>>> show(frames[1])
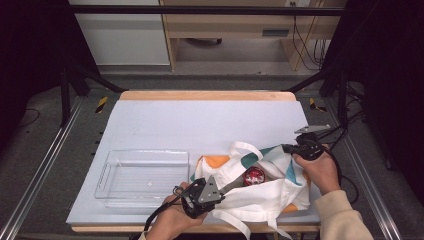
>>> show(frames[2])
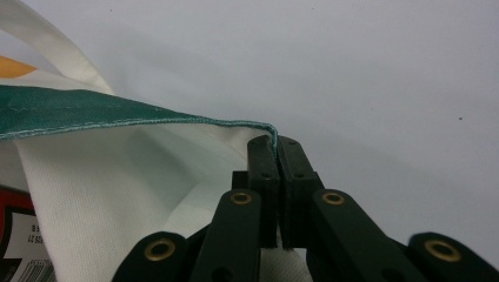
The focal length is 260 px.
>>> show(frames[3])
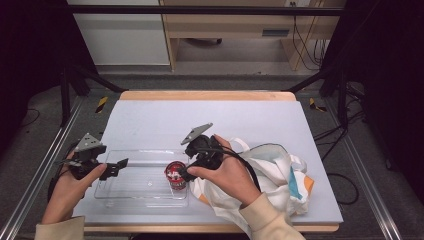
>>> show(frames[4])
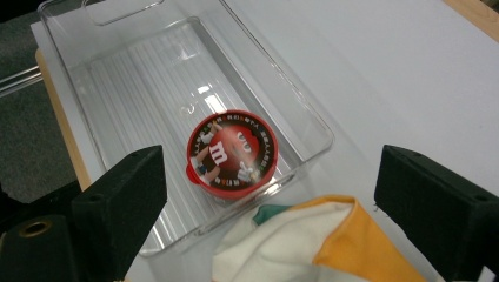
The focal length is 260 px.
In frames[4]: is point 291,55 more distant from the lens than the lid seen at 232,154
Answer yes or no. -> Yes.
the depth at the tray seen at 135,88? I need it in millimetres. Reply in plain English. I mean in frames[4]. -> The camera is 291 millimetres from the tray seen at 135,88.
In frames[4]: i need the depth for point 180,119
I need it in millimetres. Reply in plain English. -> Estimated at 275 millimetres.
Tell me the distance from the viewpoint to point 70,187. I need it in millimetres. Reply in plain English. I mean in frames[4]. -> Its depth is about 407 millimetres.
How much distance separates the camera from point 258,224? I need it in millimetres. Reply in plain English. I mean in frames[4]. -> 216 millimetres or so.
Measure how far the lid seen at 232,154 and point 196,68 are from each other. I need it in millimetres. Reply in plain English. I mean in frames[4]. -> Around 168 millimetres.
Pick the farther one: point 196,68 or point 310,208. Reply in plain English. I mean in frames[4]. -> Point 196,68 is the more distant one.
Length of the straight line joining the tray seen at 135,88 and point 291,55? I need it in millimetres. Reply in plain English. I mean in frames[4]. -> Straight line: 188 millimetres.
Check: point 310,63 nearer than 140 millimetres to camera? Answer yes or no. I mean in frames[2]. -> No.
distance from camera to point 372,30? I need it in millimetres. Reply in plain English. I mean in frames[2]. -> About 217 millimetres from the camera.
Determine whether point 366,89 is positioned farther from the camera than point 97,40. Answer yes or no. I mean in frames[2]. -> No.
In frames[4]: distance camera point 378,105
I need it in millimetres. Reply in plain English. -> Its depth is about 286 millimetres.
